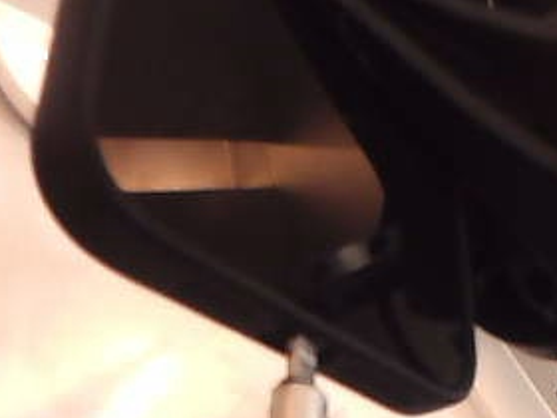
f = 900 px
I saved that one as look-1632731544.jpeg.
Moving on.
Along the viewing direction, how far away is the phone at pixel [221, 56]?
0.134 metres.
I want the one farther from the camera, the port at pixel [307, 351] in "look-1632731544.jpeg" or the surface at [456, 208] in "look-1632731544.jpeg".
The surface at [456, 208] in "look-1632731544.jpeg".
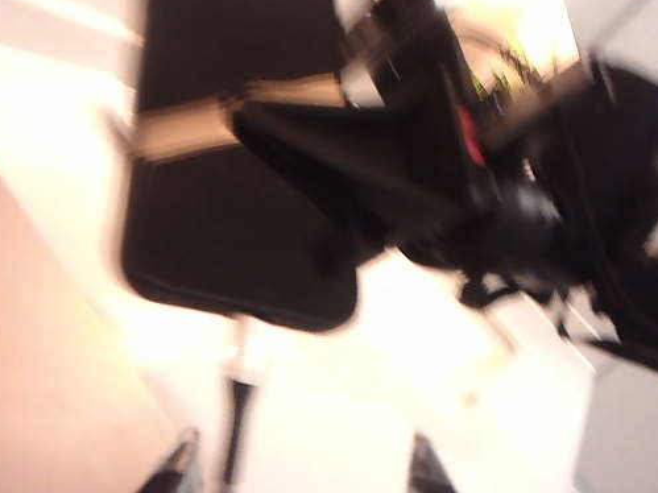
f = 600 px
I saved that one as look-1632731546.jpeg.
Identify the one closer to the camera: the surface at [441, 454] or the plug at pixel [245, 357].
The plug at pixel [245, 357].
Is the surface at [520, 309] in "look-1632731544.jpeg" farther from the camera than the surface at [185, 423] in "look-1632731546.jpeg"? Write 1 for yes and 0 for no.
0
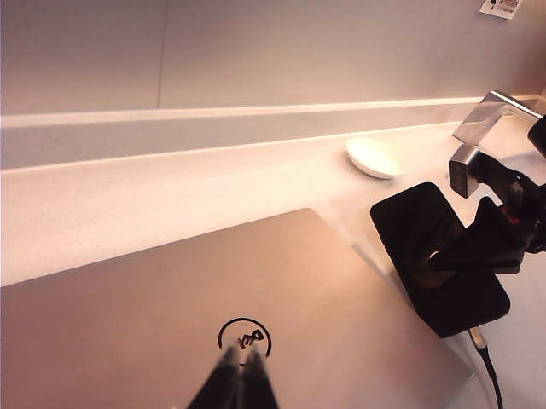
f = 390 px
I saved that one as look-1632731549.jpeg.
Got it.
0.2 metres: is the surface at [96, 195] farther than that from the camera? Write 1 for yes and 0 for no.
1
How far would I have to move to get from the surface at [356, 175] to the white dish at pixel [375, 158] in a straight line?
0.073 metres.
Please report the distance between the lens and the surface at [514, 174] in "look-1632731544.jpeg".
0.169 metres.
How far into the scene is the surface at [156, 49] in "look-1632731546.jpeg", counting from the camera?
0.183 metres.
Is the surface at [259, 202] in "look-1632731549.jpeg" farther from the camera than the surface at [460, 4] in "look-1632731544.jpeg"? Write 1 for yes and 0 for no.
1
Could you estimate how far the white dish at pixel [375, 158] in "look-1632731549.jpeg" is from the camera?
0.635 metres.
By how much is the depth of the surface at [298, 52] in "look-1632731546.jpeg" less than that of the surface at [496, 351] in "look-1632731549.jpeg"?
0.149 metres.
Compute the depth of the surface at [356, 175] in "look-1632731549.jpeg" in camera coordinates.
0.584 metres.
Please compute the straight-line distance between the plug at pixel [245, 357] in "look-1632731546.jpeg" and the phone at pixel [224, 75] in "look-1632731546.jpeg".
0.093 metres.
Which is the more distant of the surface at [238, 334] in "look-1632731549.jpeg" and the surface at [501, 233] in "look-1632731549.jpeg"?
The surface at [501, 233] in "look-1632731549.jpeg".
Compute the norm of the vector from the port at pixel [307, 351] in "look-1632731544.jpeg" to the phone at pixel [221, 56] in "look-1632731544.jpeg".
0.044 metres.
